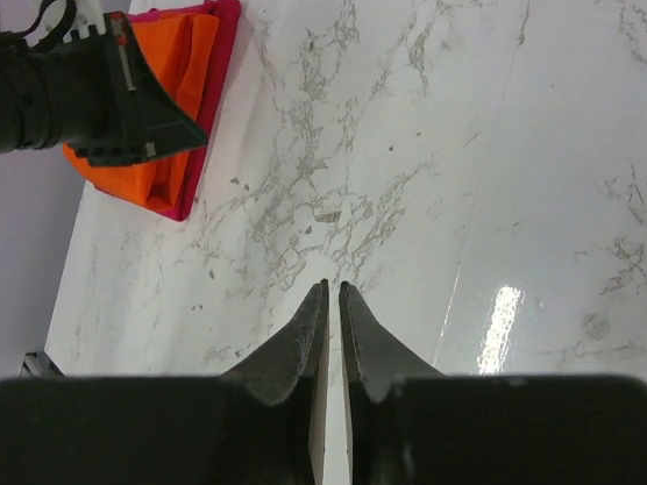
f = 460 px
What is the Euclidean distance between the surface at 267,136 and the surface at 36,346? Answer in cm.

approx. 57.9 cm

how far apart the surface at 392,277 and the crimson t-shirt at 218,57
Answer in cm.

approx. 29.6 cm

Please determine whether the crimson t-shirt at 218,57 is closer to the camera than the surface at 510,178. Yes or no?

no

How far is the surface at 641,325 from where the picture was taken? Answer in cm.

approx. 21.2 cm

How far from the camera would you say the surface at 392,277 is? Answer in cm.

approx. 30.7 cm

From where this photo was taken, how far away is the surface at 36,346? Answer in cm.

approx. 73.4 cm

